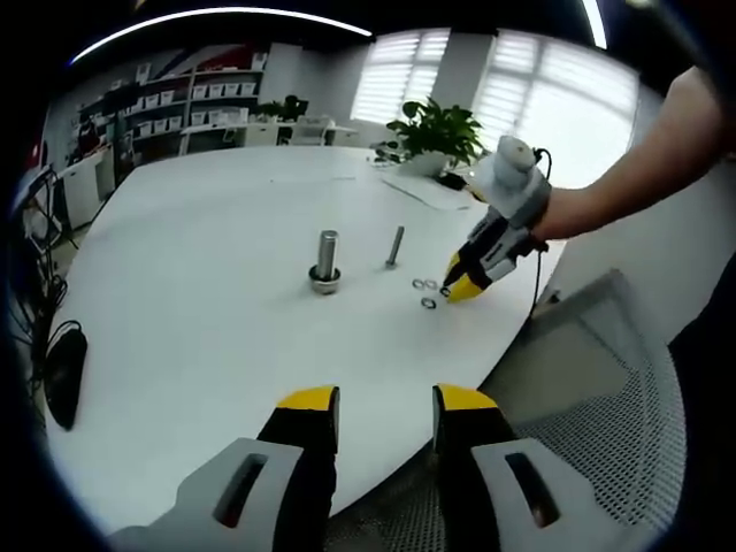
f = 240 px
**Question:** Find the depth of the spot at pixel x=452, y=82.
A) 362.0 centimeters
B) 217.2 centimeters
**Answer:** B

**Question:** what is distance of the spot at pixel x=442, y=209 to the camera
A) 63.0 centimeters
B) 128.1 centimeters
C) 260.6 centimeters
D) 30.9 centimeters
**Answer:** A

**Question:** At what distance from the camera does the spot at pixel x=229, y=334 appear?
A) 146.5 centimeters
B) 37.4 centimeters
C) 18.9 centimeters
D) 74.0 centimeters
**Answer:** C

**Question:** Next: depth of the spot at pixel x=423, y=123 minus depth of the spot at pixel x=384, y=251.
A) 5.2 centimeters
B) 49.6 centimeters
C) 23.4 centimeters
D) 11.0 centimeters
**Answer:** B

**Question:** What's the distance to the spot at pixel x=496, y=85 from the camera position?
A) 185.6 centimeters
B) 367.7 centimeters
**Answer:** A

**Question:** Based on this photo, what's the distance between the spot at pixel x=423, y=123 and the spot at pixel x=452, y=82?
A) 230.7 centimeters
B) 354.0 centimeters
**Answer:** A

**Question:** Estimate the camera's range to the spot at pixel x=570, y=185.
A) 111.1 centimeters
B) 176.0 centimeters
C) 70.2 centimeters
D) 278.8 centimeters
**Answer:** B

